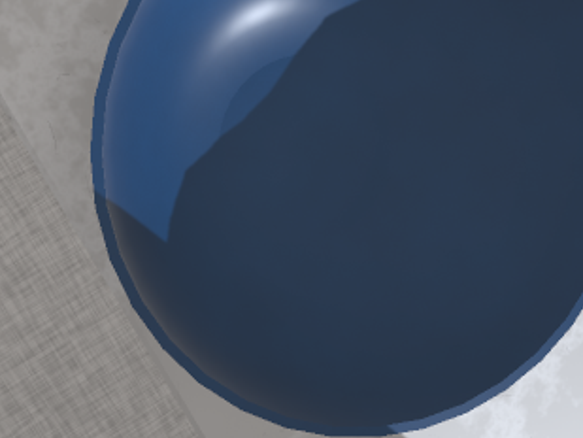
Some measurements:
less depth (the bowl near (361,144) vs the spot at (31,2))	the spot at (31,2)
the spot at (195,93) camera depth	251 millimetres
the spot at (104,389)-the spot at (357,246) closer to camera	the spot at (357,246)
